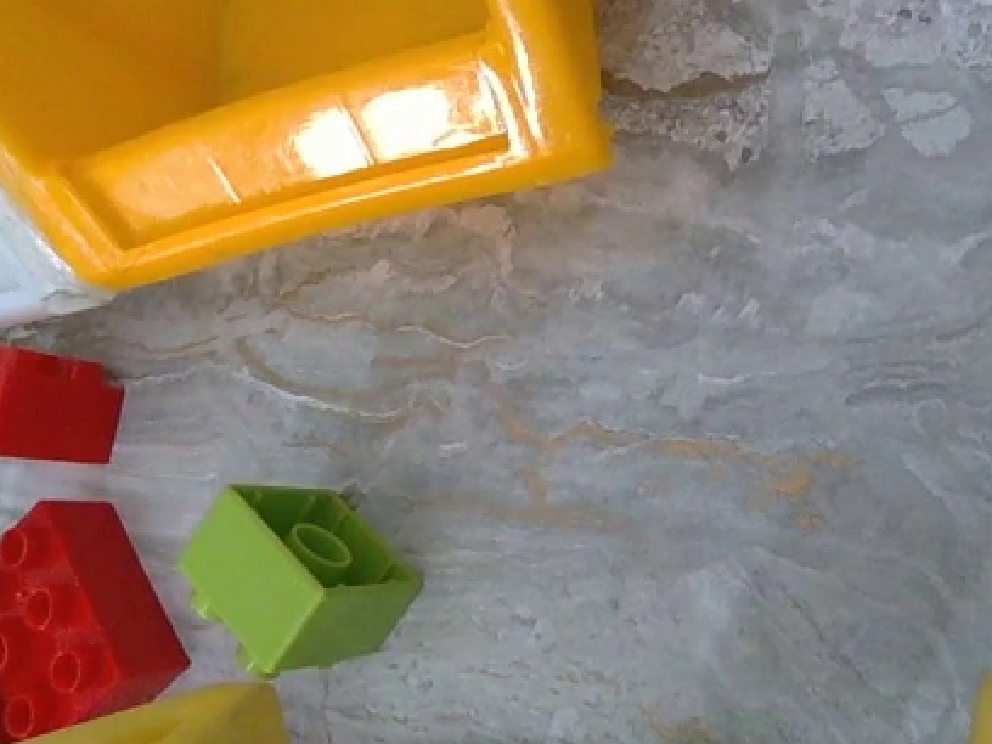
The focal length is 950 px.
Operator: In a left-right mirrored copy of this photo, which side shows the orange bin @ [186, 32], left or right?
Robot: Right.
Operator: Which thirds line could the lime green lego @ [283, 562] reach without crossing the centre of the frame: left or right?
Robot: Left.
Operator: Where would you grab the orange bin @ [186, 32], its left or right side, to pull it out toward the nearest side edge of the image?
Robot: Left.
